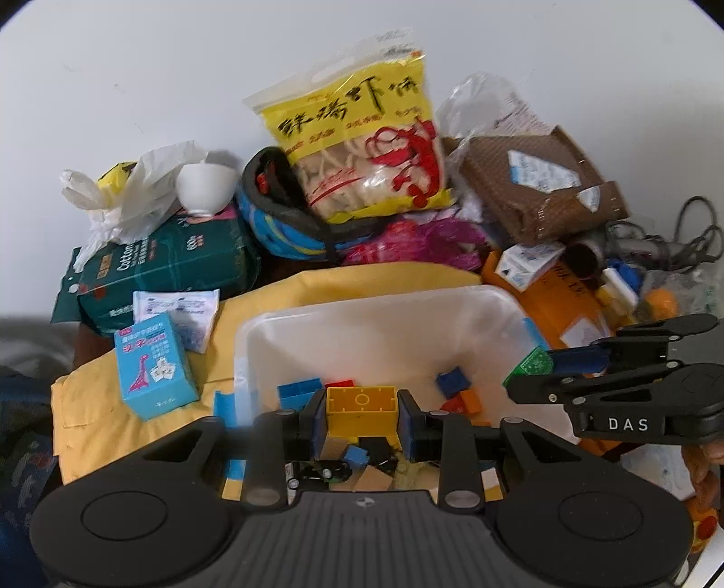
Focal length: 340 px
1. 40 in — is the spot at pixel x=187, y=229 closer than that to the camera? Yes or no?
yes
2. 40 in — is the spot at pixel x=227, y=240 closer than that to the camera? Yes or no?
yes
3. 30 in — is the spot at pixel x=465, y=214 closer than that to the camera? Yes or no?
yes
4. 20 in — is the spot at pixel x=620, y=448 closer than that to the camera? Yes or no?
yes
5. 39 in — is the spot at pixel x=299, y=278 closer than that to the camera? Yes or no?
yes
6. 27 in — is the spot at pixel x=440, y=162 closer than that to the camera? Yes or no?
yes
